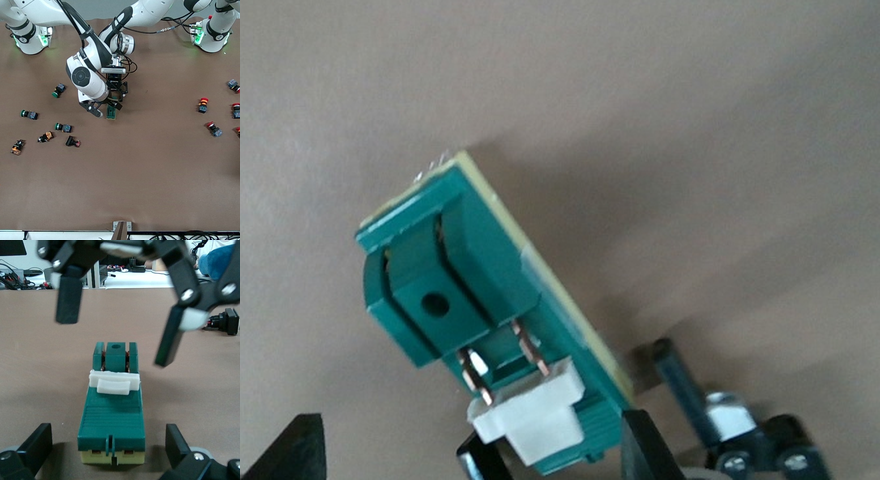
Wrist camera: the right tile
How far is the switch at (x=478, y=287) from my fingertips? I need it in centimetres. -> About 4.9 cm from the switch at (x=478, y=287).
